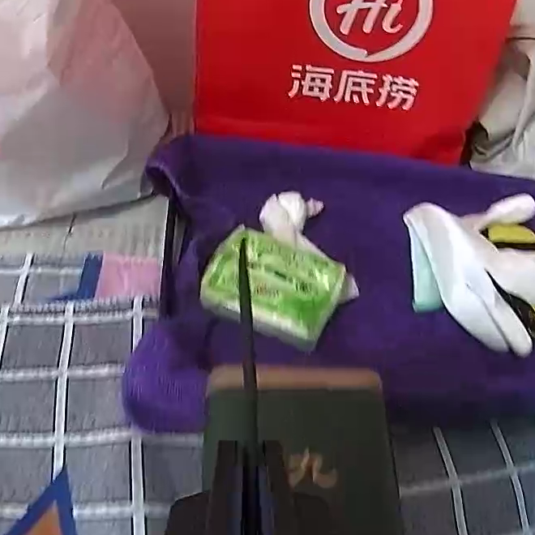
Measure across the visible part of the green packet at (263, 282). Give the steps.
Physical size ≈ 7.8 cm
Edge pixels: (210, 260), (333, 311)
Apparent size = √((333 - 210)² + (311 - 260)²) = 133 px
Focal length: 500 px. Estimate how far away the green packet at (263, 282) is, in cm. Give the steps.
Distance from the camera = focal length · physical size / apparent size = 500 · 7.8 / 133 = 29.3 cm
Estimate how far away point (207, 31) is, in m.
0.290
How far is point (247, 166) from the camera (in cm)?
35.8
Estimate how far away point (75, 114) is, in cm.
26.0
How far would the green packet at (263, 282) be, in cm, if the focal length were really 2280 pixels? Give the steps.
Distance from the camera = focal length · physical size / apparent size = 2280 · 7.8 / 133 = 133.7 cm
